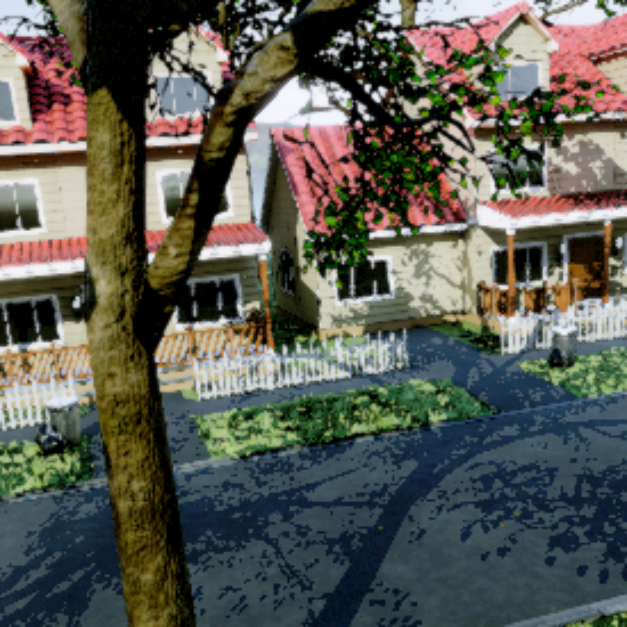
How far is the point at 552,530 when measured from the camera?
33.5 feet

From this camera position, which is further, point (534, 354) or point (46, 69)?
point (46, 69)

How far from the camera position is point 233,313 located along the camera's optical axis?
21.3m

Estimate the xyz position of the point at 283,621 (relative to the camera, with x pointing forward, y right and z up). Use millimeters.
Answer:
(8468, -354, -3716)

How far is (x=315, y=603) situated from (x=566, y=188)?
18638 millimetres

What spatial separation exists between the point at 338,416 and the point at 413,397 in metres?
2.16

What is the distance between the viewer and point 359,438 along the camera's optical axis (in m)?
14.7

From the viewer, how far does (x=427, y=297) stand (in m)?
23.9

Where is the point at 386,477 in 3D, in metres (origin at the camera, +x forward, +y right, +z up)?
(12.52, 1.28, -2.90)

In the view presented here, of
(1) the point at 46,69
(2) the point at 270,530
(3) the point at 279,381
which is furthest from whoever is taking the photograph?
(1) the point at 46,69

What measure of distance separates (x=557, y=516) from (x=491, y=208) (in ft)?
43.1

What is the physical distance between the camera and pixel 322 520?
11.0m

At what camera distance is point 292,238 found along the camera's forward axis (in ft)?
81.8

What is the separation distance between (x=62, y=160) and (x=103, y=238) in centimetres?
1643

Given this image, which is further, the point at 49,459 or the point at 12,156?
the point at 12,156

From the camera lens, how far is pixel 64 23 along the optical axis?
15.9 feet

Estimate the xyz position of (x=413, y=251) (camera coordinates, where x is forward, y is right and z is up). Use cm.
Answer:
(2357, 321, 187)

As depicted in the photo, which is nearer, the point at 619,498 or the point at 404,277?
the point at 619,498

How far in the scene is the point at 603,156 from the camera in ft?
78.8

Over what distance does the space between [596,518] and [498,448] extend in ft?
10.4

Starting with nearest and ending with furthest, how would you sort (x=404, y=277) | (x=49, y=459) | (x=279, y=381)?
1. (x=49, y=459)
2. (x=279, y=381)
3. (x=404, y=277)

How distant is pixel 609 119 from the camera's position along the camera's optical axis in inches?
933

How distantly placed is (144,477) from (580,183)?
22288 millimetres
